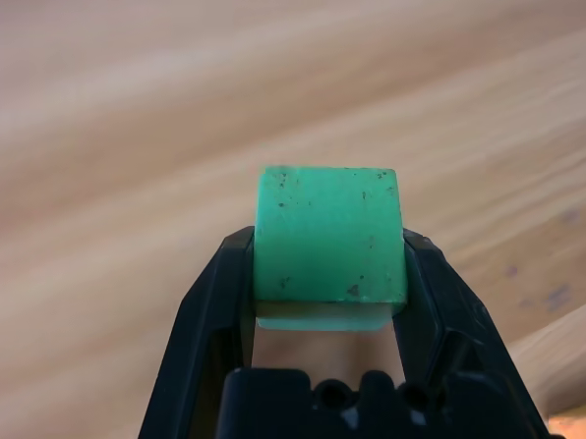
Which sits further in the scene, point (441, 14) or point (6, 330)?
point (441, 14)

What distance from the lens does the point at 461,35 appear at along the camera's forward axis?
23.9cm

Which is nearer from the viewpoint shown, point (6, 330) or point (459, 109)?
point (6, 330)

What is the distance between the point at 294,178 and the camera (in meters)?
0.106

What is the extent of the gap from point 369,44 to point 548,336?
0.186m

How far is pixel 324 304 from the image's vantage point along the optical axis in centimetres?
9.7

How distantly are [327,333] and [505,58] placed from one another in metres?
0.196

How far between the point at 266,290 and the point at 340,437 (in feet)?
0.154

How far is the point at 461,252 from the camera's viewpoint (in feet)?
0.549

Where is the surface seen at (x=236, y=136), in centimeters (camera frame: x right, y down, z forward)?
(-3.0, -4.4, 20.4)

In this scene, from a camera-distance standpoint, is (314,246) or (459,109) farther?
(459,109)

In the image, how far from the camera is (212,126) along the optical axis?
0.208 m

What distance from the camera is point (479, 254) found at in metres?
0.167

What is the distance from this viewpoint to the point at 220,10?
0.853ft

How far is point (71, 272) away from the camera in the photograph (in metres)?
0.169

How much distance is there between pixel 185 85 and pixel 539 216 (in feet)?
0.648

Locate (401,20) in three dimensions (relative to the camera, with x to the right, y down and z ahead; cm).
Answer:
(7.0, -12.9, 24.9)

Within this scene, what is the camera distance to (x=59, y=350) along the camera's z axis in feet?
0.500

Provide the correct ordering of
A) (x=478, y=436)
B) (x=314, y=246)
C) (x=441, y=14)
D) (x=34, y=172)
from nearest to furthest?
(x=478, y=436) → (x=314, y=246) → (x=34, y=172) → (x=441, y=14)

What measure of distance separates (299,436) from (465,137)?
0.186 m

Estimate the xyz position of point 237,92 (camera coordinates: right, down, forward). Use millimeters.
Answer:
(-31, -72, 220)

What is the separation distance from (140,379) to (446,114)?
19.4 centimetres

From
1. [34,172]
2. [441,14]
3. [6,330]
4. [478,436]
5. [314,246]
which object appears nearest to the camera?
[478,436]
